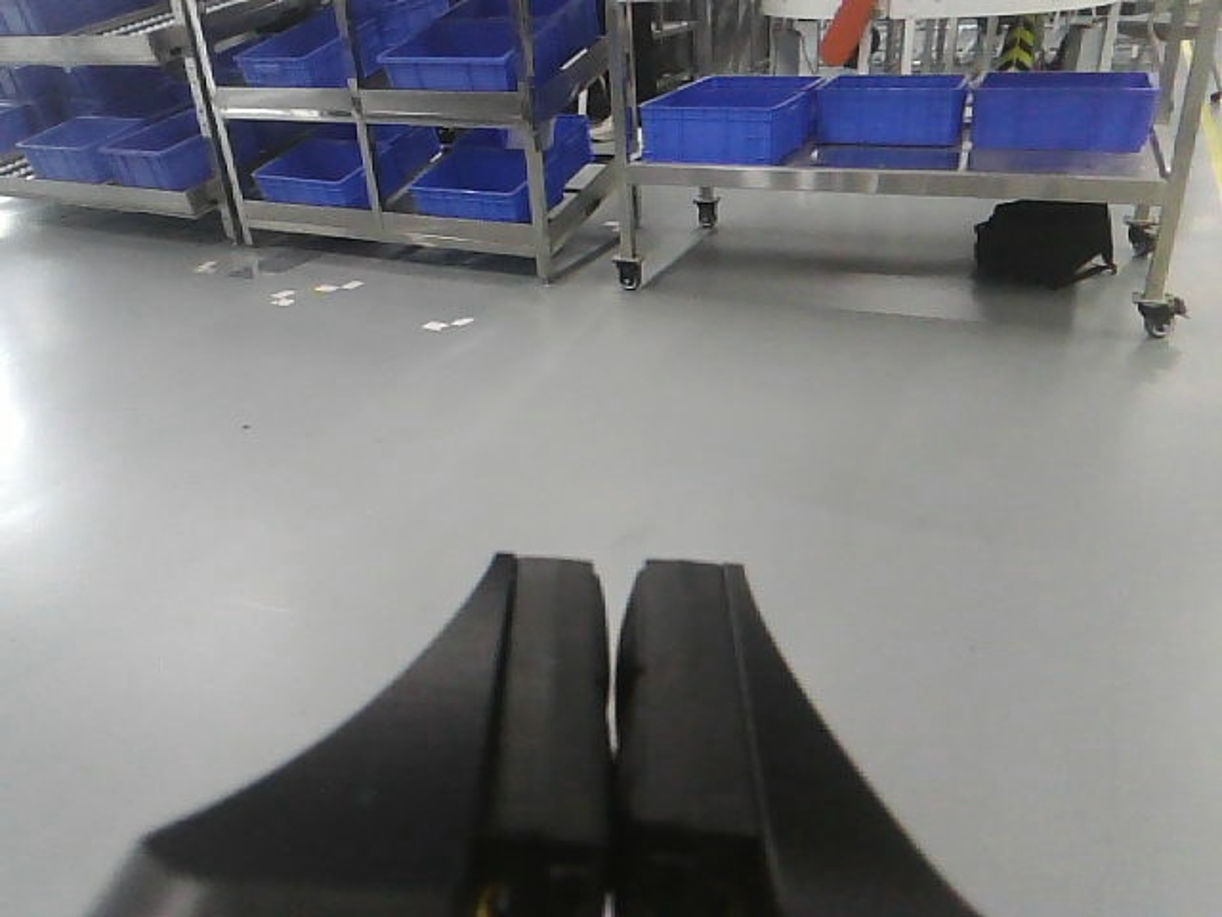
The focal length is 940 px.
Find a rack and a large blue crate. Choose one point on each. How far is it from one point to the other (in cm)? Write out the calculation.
Rack: pixel (1148, 180), depth ≈ 213.9 cm
Large blue crate: pixel (722, 119), depth ≈ 253.1 cm
Difference in the image plane ≈ 94.0 cm
Depth difference = 253.1 - 213.9 = 39.2 cm
Straight-line distance = √(difference in the image plane² + depth difference²) = √(94.0² + 39.2²) = 101.8 cm
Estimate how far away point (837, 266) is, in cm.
284.4
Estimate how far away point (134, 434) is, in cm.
213.8
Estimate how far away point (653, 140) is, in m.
2.647
